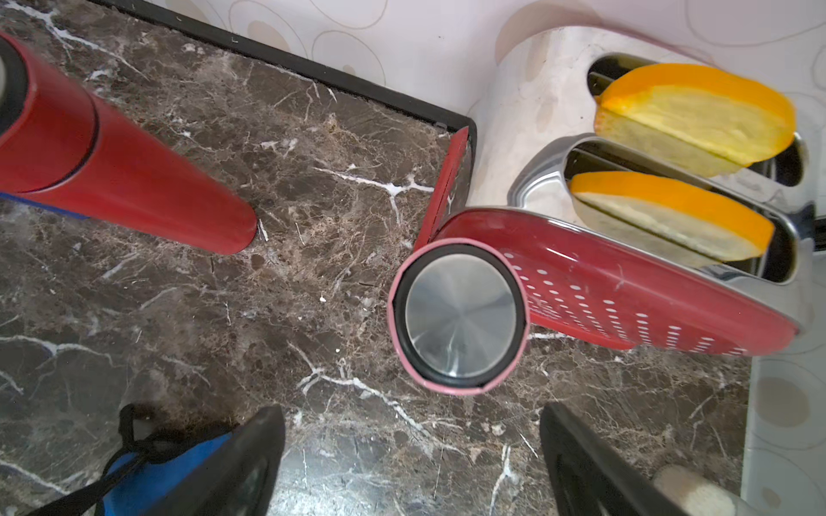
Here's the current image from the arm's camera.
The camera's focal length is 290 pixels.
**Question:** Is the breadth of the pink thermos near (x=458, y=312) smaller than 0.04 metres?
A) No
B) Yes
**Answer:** A

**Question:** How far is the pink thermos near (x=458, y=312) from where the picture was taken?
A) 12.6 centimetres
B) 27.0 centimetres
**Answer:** A

